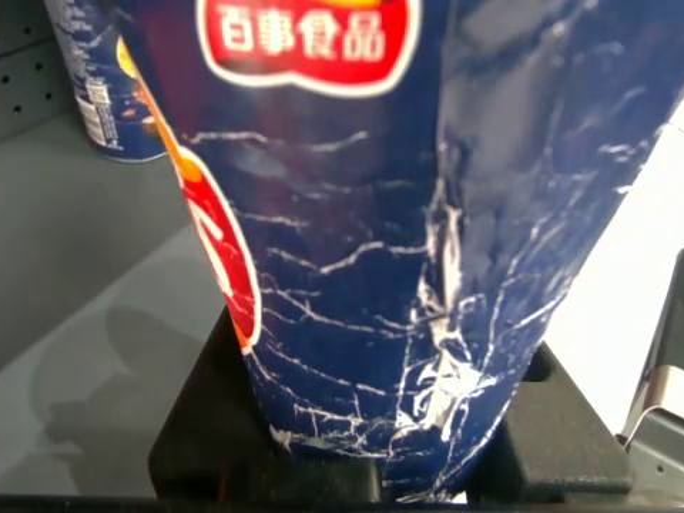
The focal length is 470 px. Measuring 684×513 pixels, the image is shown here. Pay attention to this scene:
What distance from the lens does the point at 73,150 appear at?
1.105ft

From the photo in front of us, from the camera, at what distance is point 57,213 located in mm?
300

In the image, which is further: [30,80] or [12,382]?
[30,80]

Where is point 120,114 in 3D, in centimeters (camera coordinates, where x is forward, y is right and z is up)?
(30.5, -14.6, 9.4)

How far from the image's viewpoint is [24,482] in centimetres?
20.5

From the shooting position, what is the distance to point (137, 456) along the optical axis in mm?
223

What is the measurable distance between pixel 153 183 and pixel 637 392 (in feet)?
1.385

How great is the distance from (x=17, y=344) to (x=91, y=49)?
0.562 ft

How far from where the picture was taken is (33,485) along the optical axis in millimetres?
205

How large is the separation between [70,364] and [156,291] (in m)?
0.061

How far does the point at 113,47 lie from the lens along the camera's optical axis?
0.880ft

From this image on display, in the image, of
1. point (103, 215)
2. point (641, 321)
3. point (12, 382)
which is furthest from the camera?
point (641, 321)

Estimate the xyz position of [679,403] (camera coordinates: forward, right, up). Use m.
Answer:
(0.368, 0.261, -0.114)

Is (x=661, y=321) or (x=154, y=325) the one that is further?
(x=661, y=321)

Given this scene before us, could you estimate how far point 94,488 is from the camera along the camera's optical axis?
0.689 ft

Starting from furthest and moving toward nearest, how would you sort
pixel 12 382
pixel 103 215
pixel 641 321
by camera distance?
pixel 641 321 → pixel 103 215 → pixel 12 382

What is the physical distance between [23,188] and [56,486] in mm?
199

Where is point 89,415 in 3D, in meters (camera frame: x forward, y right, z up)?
(0.229, -0.127, -0.080)

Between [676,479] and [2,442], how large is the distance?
1.466 ft

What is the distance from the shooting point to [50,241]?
0.939 feet

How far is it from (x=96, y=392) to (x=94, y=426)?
0.059ft

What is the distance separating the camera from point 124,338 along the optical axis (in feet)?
0.846

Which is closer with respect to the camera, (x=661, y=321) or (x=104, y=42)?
(x=104, y=42)
